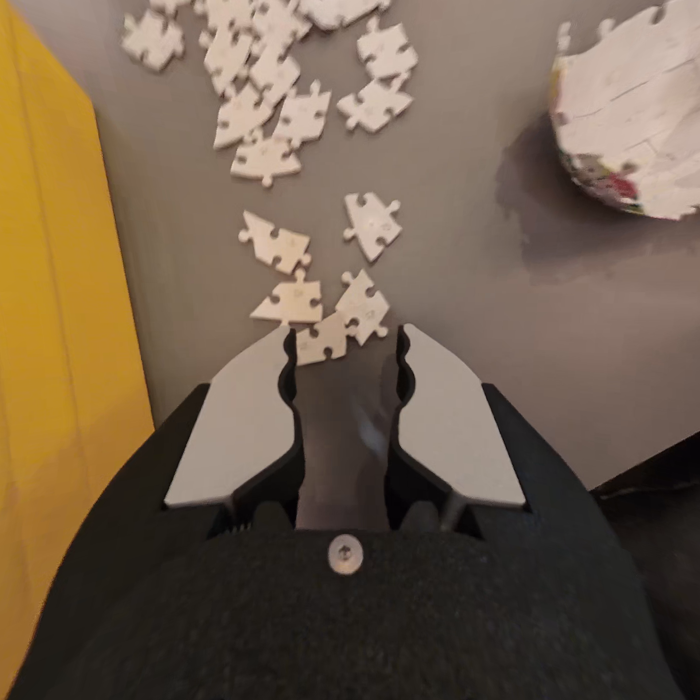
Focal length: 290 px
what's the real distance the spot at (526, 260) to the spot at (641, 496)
0.156 meters
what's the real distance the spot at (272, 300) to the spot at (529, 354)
0.148 meters
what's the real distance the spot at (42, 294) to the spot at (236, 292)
0.079 meters
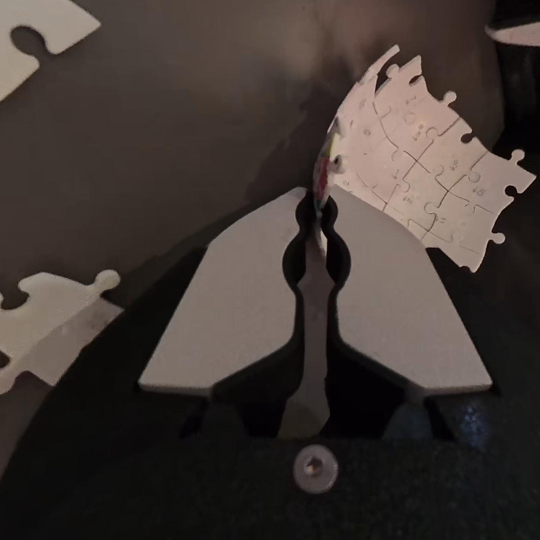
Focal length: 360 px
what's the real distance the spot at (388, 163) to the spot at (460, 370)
0.120 meters
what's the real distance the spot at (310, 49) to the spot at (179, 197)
0.073 meters
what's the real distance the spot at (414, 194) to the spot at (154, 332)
0.141 meters
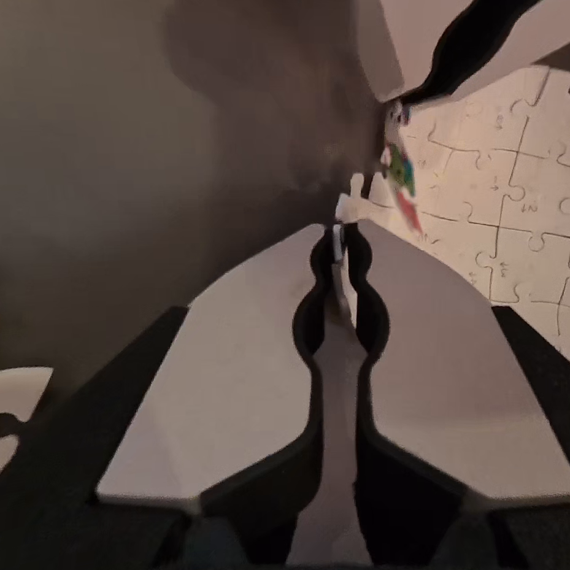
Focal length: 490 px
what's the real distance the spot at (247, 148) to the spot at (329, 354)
0.069 meters
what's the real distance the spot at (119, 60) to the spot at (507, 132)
0.122 meters
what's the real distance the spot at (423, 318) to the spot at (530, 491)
0.036 meters
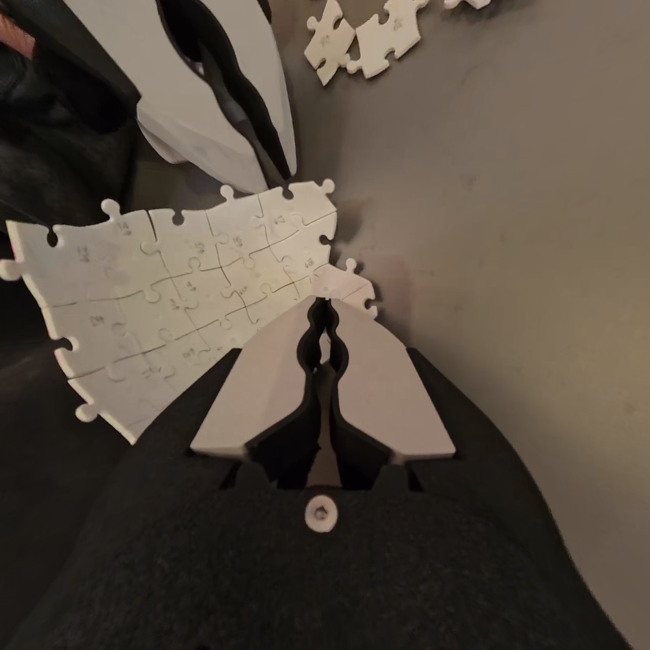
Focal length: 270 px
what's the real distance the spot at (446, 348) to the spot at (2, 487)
0.269 meters
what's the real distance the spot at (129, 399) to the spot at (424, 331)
0.124 meters
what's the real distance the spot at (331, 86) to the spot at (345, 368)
0.154 meters
